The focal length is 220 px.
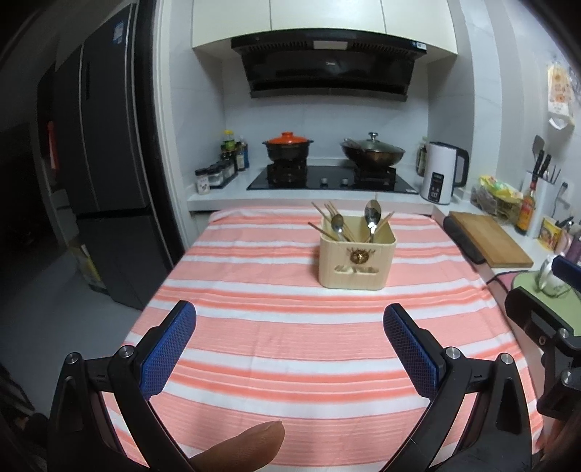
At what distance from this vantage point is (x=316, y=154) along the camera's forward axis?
128.6cm

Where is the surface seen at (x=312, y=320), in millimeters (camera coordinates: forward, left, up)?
(421, -48, -157)

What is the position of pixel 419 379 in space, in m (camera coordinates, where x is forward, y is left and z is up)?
(0.065, -0.052, -0.056)

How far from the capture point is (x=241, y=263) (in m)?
0.587

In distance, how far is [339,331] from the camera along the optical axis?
39.1 centimetres

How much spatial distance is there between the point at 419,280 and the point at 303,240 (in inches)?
13.89

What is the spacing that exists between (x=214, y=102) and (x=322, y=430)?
139.0 cm

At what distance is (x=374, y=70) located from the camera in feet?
2.744

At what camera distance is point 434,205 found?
0.748 m

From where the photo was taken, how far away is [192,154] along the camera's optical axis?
0.895 meters

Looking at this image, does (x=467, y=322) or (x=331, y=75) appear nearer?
(x=467, y=322)

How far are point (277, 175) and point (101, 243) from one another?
1.169 metres

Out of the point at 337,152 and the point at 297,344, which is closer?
the point at 297,344

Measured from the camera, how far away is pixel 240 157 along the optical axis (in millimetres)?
1227

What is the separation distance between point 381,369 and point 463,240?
0.496m

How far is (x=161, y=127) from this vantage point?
66.4 centimetres

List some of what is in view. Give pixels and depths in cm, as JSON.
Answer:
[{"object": "striped cloth", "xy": [291, 327], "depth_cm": 40.7}]

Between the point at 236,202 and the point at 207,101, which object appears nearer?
the point at 236,202
